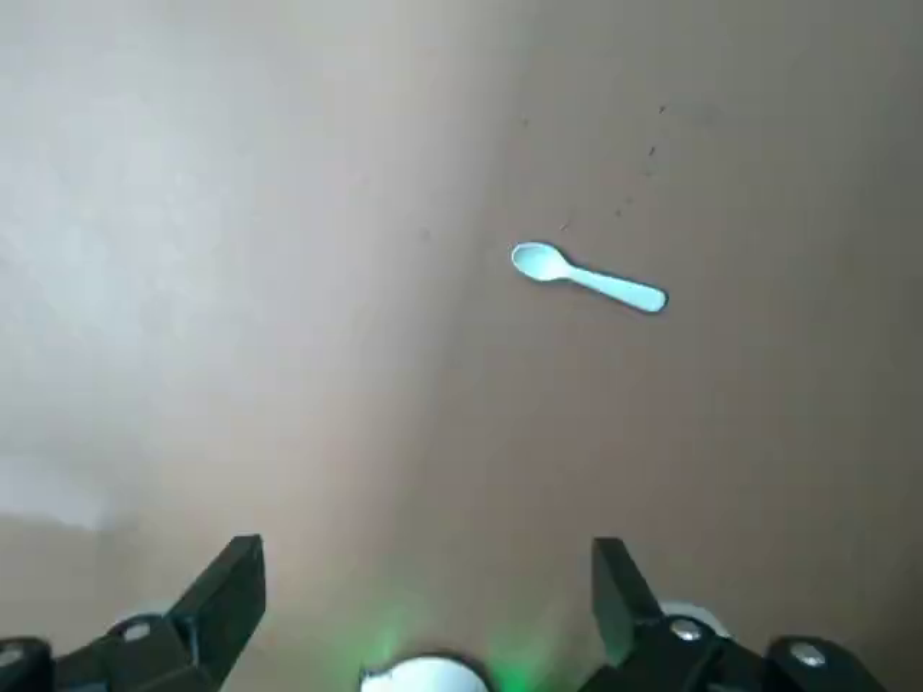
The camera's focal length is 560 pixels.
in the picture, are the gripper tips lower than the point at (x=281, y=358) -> yes
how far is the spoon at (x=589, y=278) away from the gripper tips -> 422 mm
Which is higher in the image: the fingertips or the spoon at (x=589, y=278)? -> the spoon at (x=589, y=278)
